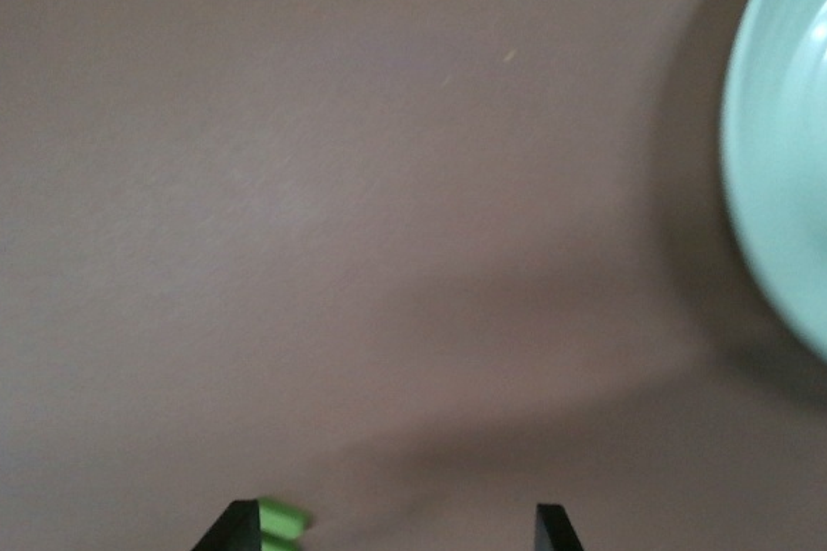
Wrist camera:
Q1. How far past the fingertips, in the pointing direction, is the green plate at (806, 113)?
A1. 3.8 cm forward.

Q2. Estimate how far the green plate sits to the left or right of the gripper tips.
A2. Roughly 13.9 cm to the right for the green plate.

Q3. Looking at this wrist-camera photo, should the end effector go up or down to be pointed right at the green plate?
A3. Up, in the camera frame.

